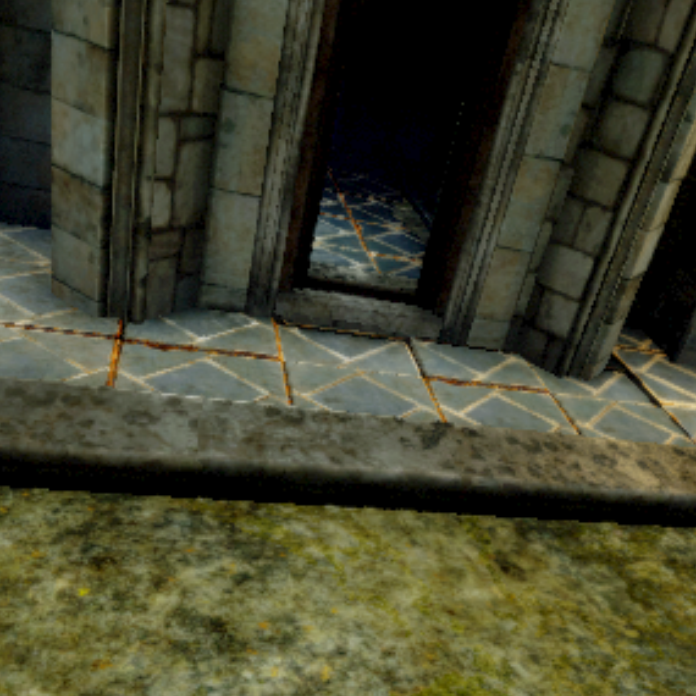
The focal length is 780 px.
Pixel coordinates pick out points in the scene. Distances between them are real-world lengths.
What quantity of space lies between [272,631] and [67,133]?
3.60 metres

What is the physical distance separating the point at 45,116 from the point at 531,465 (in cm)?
476

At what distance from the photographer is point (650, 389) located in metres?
6.73

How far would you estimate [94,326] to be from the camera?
566 centimetres

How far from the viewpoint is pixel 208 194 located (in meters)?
5.98

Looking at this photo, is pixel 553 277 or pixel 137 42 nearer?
pixel 137 42

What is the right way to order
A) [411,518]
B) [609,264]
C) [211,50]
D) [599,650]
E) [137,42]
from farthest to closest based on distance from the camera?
[609,264]
[211,50]
[137,42]
[411,518]
[599,650]

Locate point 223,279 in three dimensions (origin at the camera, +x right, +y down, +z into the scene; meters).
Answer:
(-0.90, -0.47, 6.23)

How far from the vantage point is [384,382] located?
584cm

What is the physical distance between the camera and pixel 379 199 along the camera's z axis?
1065 cm

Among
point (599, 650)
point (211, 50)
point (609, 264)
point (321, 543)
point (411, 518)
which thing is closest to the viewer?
point (599, 650)

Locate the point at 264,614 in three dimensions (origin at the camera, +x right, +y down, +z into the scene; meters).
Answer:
(-0.37, 1.23, 3.49)

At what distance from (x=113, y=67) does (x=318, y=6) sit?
1.39 meters

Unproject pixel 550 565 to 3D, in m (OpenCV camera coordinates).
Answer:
(1.19, 1.28, 4.33)

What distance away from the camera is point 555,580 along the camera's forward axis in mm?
4177

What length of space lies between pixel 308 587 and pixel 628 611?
1.76m

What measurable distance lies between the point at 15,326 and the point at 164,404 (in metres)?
1.39

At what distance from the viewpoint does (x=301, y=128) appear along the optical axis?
5858 mm

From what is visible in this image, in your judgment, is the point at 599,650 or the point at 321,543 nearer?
the point at 599,650

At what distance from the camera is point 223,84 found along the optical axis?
5671mm

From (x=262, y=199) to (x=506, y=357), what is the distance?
2.41 meters

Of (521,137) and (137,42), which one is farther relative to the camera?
(521,137)

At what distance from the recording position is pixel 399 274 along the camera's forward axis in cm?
817
